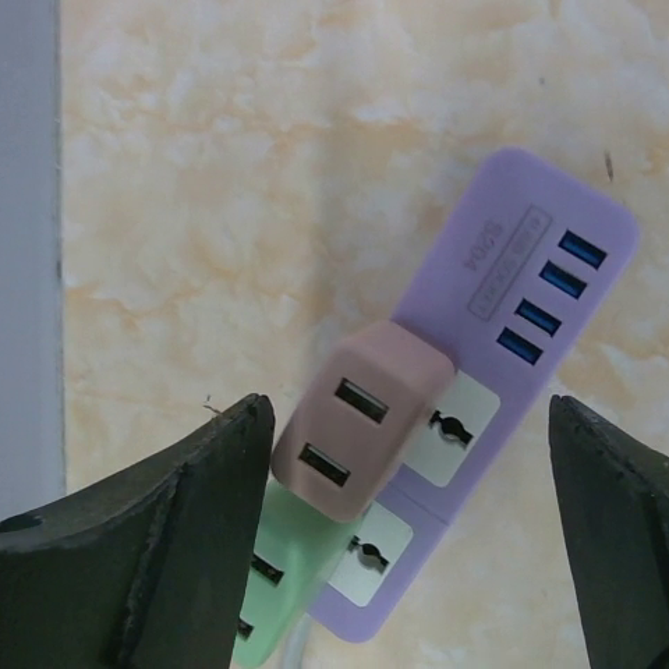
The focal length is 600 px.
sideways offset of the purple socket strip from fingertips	Right 3cm.
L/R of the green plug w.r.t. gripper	Left.
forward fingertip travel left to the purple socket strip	5cm.
